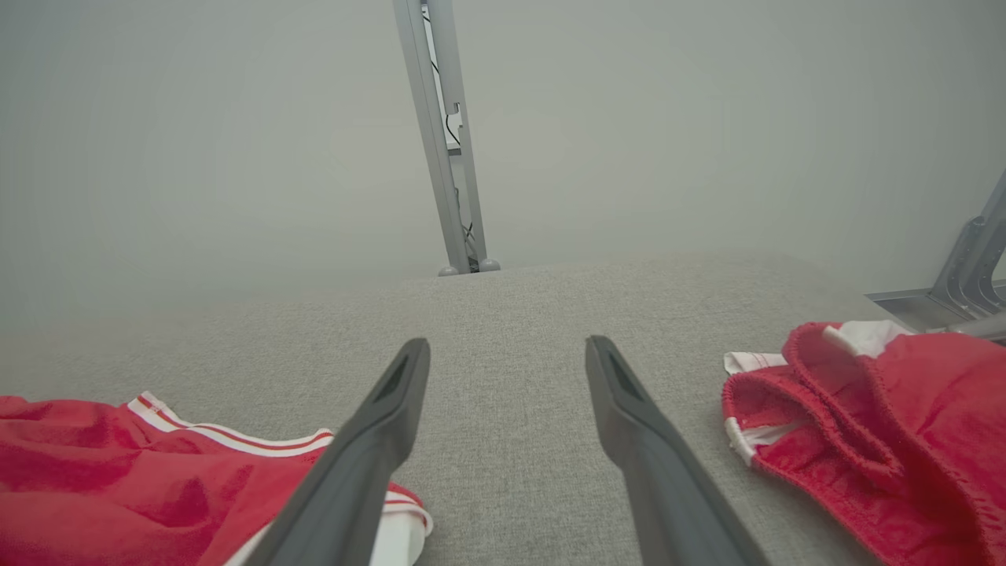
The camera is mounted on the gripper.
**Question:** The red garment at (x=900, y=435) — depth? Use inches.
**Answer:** Approximately 6.0 in.

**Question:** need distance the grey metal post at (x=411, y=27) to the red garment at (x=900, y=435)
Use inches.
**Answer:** Approximately 25.9 in.

